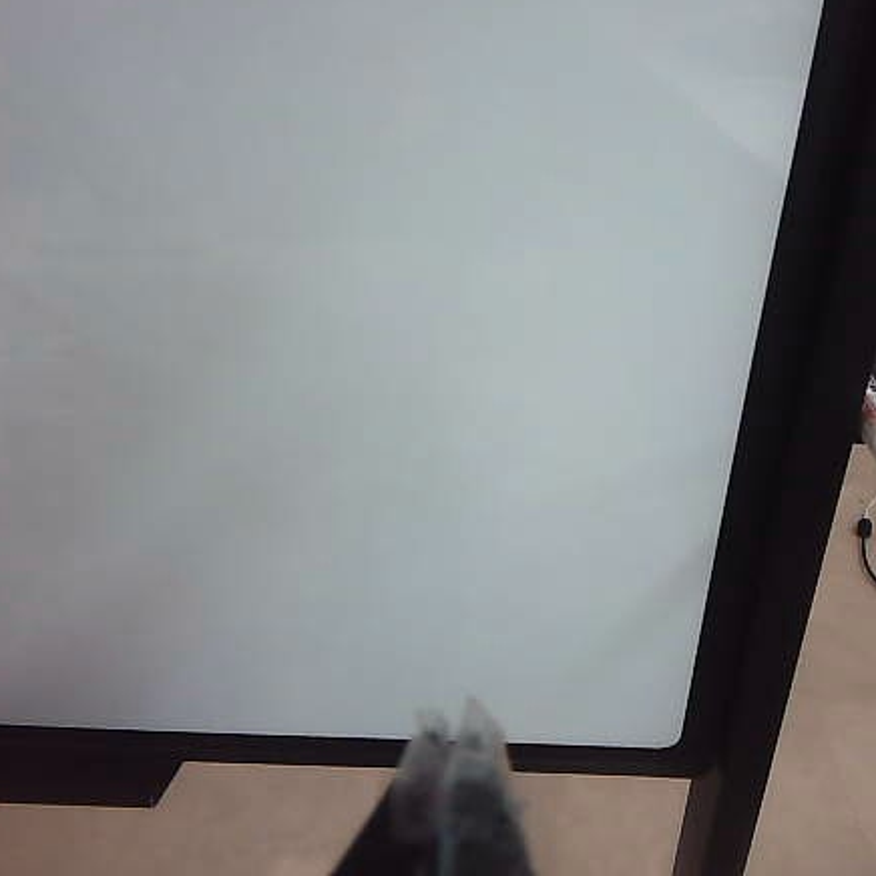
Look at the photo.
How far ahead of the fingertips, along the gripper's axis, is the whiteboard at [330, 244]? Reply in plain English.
21.7 centimeters ahead.
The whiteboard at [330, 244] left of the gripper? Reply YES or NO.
YES
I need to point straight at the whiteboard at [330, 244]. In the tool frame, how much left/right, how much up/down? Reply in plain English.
You'd move 6.3 centimeters left and 3.4 centimeters down.
